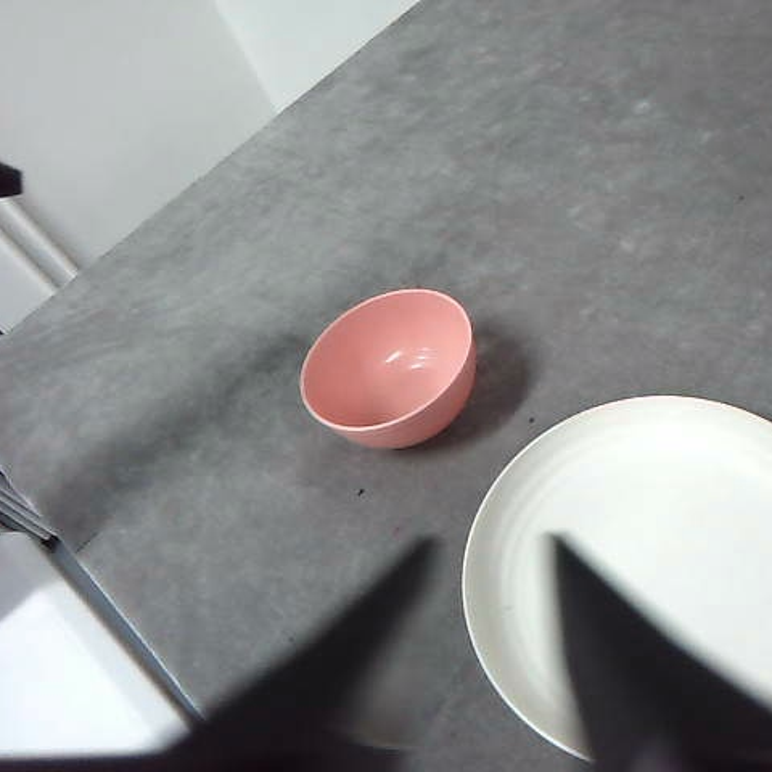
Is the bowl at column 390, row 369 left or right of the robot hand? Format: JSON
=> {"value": "left"}
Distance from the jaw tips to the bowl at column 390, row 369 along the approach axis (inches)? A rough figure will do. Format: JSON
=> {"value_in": 16}
